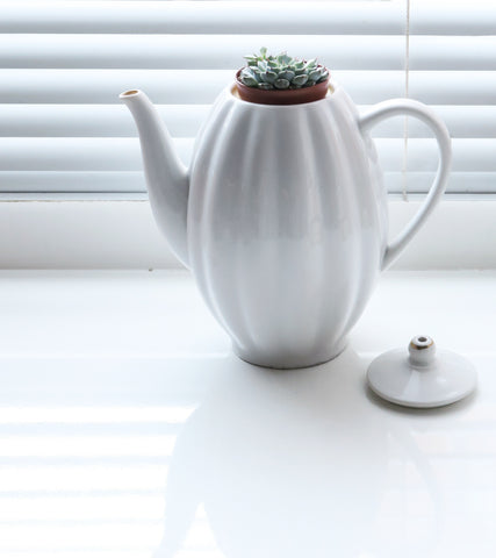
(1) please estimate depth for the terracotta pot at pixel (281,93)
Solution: It's about 94.1 centimetres away.
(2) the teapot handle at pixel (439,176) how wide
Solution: Close to 6.5 centimetres.
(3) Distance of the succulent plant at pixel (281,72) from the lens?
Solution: About 94.4 centimetres from the camera.
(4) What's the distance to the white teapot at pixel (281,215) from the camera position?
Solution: It's roughly 94.4 centimetres from the lens.
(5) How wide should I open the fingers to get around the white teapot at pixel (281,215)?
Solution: The white teapot at pixel (281,215): about 19.7 centimetres.
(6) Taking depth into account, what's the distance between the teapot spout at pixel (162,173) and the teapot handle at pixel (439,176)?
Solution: The distance is about 19.3 centimetres.
